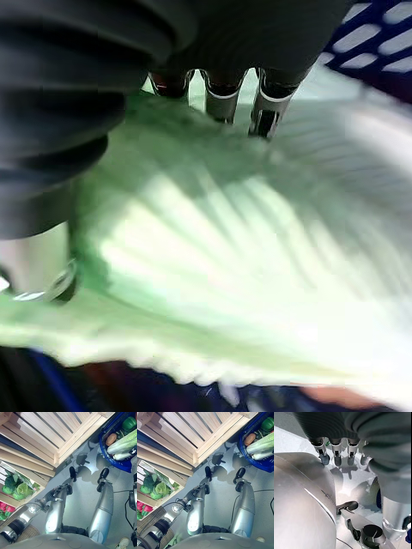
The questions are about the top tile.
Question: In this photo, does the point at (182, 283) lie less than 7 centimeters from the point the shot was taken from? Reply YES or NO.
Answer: NO

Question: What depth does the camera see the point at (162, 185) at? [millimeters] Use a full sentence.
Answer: From where the picture was taken, the point at (162, 185) is about 90 millimeters away.

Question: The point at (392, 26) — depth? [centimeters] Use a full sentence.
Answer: In camera coordinates, the point at (392, 26) has a depth of 16.2 centimeters.

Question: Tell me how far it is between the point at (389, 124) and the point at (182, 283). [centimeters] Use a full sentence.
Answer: In the real scene, the point at (389, 124) and the point at (182, 283) are separated by 15.2 centimeters, point to point.

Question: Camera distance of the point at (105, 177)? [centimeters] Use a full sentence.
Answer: The point at (105, 177) lies at roughly 8.8 centimeters from the camera.

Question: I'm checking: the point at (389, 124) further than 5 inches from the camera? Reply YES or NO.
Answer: YES

